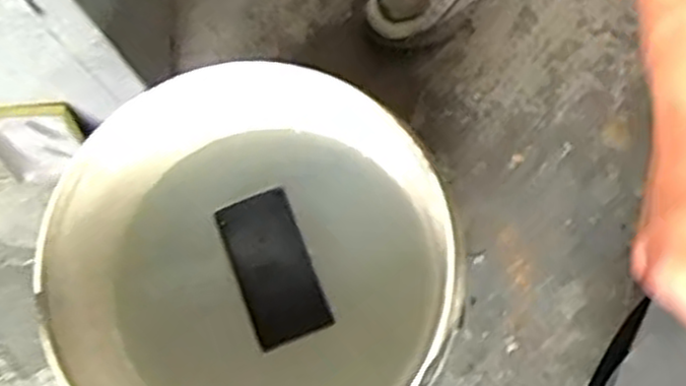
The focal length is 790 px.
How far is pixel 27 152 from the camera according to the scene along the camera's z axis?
2.818 ft

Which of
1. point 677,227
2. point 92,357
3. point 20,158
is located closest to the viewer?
point 677,227

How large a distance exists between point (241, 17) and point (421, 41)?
0.216 m

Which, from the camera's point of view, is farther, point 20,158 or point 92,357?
point 20,158

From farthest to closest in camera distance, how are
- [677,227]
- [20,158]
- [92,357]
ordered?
[20,158], [92,357], [677,227]

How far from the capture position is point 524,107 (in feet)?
3.029

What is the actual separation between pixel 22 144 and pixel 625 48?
0.684 meters

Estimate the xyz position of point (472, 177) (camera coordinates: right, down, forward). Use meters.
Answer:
(0.149, -0.018, 0.906)

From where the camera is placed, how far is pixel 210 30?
920 mm

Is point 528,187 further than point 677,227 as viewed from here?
Yes

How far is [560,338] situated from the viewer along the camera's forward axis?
2.853 ft

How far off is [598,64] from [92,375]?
0.653 m

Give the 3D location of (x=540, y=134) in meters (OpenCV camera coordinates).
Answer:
(0.231, -0.068, 0.915)

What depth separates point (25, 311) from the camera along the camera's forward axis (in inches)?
35.57

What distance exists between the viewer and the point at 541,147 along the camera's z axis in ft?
2.987

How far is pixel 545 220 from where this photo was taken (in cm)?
89.4

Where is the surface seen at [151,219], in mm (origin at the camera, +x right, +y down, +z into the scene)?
(-186, 26, 784)

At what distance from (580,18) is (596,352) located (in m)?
0.395

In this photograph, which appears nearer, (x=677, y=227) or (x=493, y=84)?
(x=677, y=227)

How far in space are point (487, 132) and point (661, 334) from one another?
34.4 centimetres

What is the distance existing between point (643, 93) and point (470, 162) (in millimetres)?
220

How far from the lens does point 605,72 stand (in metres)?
0.919

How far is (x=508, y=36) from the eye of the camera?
0.942 m
